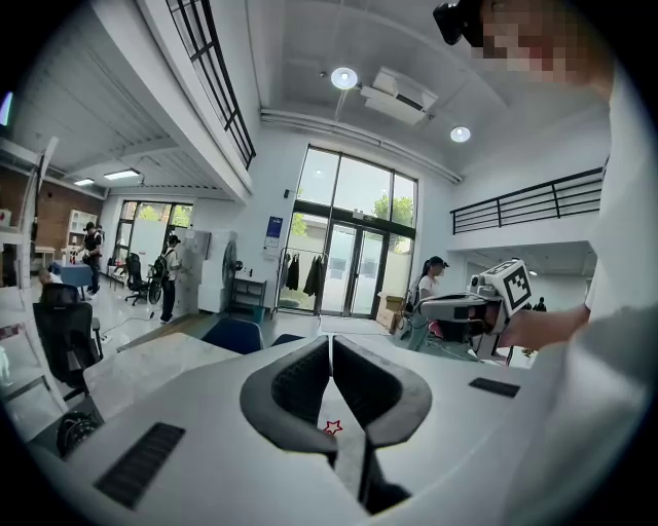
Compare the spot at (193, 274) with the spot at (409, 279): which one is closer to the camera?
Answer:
The spot at (193, 274)
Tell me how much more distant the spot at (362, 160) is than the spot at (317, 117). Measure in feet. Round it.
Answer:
Around 4 ft
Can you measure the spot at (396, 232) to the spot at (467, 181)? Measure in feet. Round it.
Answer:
Around 12 ft
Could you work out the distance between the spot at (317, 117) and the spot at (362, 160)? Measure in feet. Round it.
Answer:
Around 6 ft
